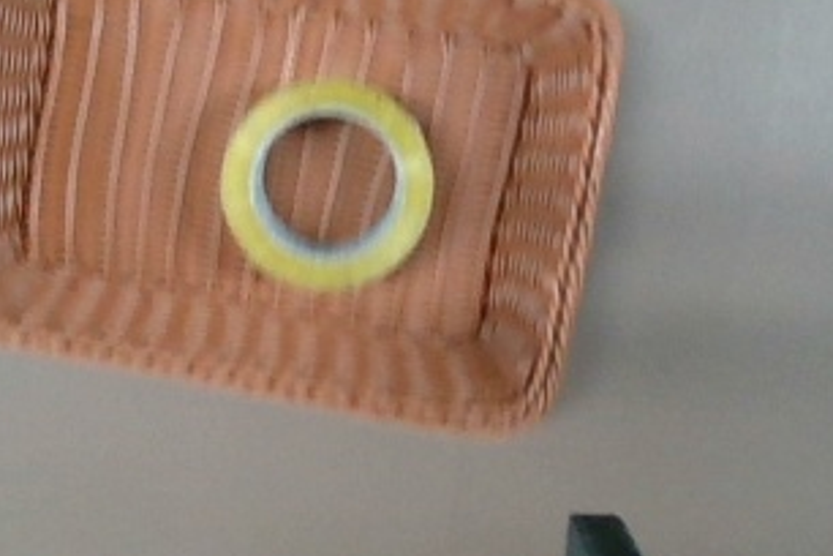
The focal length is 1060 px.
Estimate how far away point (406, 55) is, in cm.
60.8
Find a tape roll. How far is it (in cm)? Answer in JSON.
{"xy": [325, 268], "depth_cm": 58.9}
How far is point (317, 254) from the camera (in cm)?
59.0
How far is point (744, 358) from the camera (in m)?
0.617
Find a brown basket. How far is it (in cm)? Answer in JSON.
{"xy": [126, 17], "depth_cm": 60.6}
